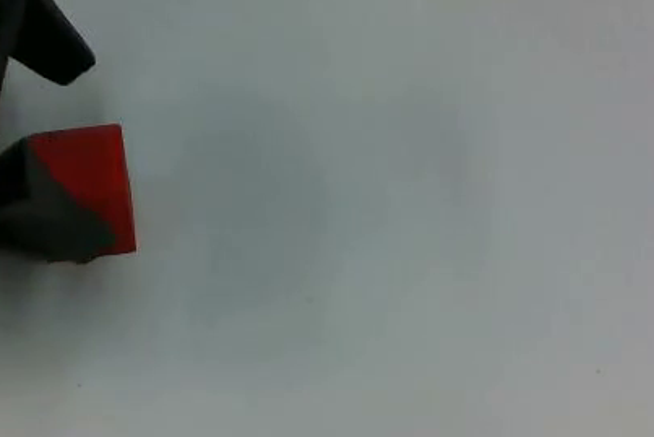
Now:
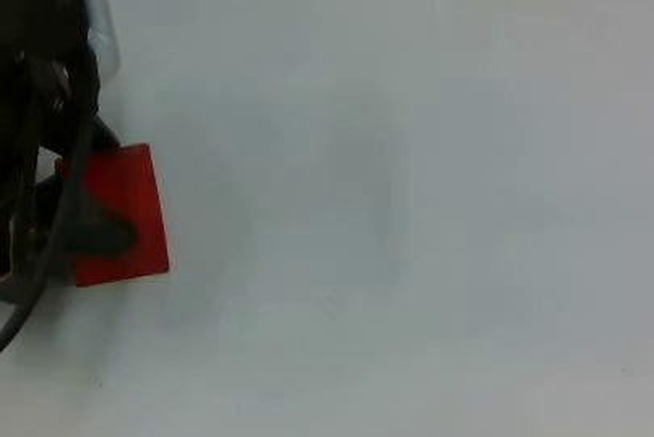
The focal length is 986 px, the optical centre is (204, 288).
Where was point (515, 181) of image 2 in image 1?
[494, 180]
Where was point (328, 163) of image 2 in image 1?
[308, 162]
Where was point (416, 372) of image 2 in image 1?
[395, 371]
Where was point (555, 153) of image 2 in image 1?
[534, 153]
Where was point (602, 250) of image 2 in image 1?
[580, 250]
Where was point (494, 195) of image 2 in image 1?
[473, 195]
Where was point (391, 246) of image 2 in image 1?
[371, 244]
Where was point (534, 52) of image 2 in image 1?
[514, 52]
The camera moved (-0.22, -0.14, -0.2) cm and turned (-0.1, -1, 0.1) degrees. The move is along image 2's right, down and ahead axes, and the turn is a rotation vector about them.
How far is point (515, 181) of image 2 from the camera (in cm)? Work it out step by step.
Match in image 1: (494, 180)
Lens distortion: small
Corrected for the turn = (494, 180) rotated by (0.1, 1, -0.1) degrees = (513, 177)
Shift in y = 177 − 181 = -4 px, too small to triangulate
Depth by eye ≈ 53.5 cm
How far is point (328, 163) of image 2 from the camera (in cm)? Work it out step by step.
Match in image 1: (308, 162)
Lens distortion: small
Corrected for the turn = (308, 162) rotated by (0.1, 1, -0.1) degrees = (325, 160)
Shift in x = 325 − 328 = -3 px, too small to triangulate
Depth by eye ≈ 55.4 cm
